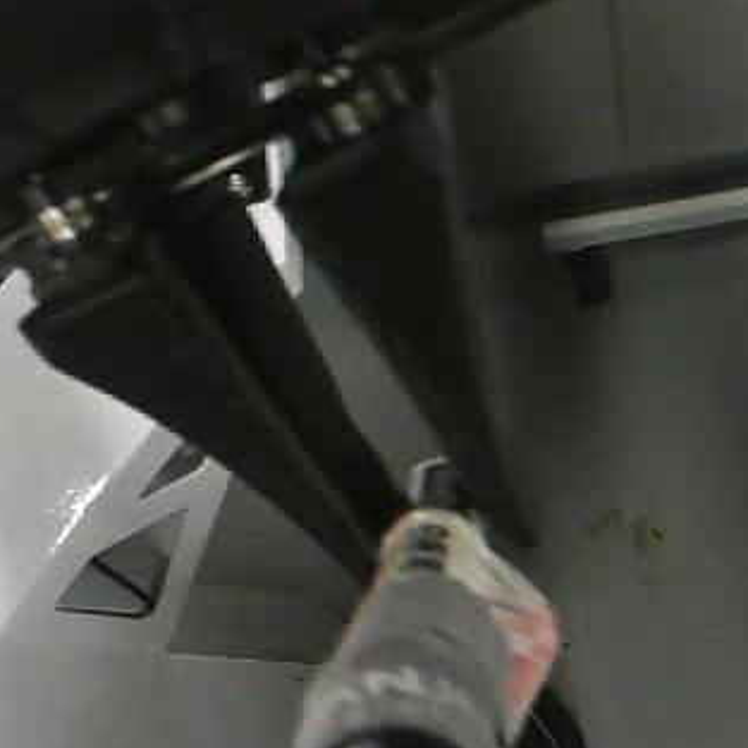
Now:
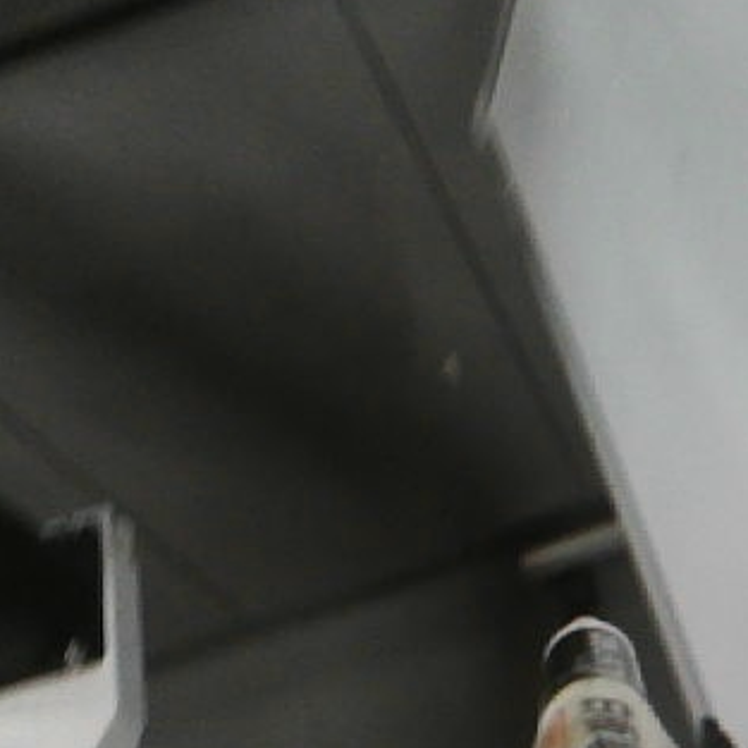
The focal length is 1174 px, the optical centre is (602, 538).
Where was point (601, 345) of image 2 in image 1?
out of view
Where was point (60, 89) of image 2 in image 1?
out of view
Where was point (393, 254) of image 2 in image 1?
out of view
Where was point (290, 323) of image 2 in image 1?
out of view
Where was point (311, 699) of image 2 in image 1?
hidden
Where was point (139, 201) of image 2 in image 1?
out of view
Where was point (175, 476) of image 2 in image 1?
hidden
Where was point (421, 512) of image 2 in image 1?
[449, 175]
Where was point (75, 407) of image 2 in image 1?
out of view
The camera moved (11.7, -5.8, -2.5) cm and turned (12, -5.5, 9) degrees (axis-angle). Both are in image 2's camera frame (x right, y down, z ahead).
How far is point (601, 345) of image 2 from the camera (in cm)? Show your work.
Same point in image 1: out of view, so can't triangulate
Depth by eye ≈ 61.3 cm
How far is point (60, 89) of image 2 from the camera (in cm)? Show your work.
Same point in image 1: out of view, so can't triangulate
Depth by eye ≈ 73.9 cm
